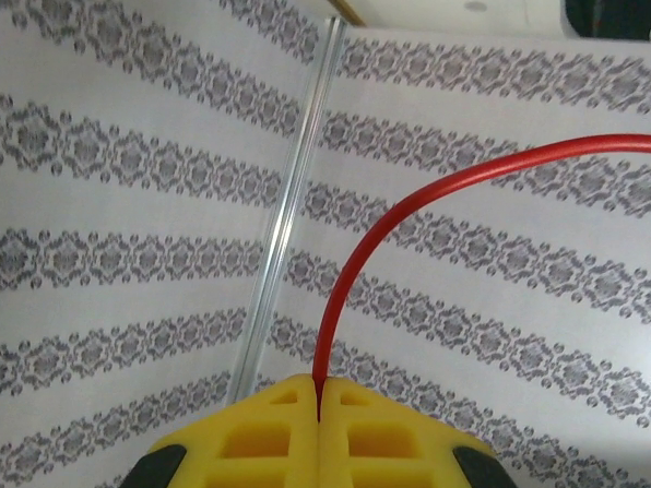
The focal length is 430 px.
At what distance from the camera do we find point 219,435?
0.222ft

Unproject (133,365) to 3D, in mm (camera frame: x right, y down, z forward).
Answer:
(-291, 184, 641)

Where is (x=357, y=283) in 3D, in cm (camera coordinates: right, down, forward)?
(5.7, 7.0, 77.5)

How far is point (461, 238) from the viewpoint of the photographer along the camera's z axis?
692 mm

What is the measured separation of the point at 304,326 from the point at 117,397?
341 millimetres

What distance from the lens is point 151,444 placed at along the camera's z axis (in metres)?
0.72

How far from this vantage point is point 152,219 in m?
0.60

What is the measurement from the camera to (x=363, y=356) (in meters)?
0.77

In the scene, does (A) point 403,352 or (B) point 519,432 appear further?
(A) point 403,352

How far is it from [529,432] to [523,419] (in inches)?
0.77

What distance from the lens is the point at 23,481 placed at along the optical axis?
0.54m

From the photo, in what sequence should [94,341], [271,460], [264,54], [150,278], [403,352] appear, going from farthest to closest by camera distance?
[403,352] → [264,54] → [150,278] → [94,341] → [271,460]

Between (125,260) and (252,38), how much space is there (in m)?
0.39

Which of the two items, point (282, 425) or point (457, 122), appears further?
point (457, 122)

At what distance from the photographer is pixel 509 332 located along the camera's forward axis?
2.161 ft

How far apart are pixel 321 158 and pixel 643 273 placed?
0.53 meters

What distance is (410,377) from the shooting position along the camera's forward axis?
0.73m
